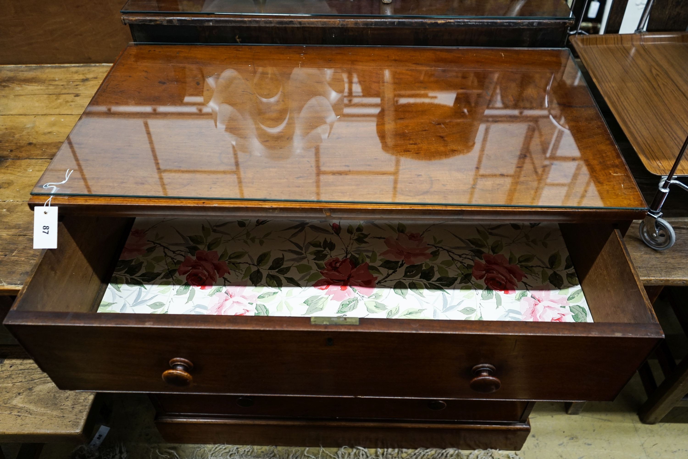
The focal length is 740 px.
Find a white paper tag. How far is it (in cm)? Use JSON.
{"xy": [45, 227], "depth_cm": 116.9}
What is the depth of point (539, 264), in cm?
138.6
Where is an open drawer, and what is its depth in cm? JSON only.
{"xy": [327, 345], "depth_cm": 113.0}
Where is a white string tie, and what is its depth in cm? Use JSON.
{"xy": [56, 187], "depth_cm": 116.5}
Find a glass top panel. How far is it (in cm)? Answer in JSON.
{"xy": [347, 128], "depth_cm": 126.2}
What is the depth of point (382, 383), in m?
1.21
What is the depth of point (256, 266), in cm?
138.8
